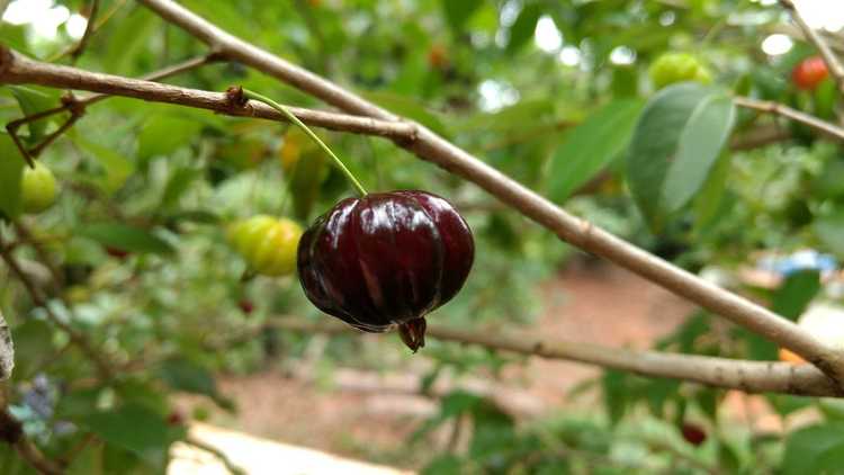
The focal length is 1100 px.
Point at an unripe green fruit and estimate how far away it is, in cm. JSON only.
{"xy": [267, 243], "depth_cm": 26.8}
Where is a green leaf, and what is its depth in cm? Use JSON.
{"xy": [675, 148], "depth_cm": 23.1}
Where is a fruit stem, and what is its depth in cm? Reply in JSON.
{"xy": [310, 135], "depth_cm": 17.3}
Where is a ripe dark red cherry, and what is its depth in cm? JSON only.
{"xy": [385, 260], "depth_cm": 17.7}
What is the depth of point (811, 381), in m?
0.19
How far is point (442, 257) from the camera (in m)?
0.18
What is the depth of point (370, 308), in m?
0.18
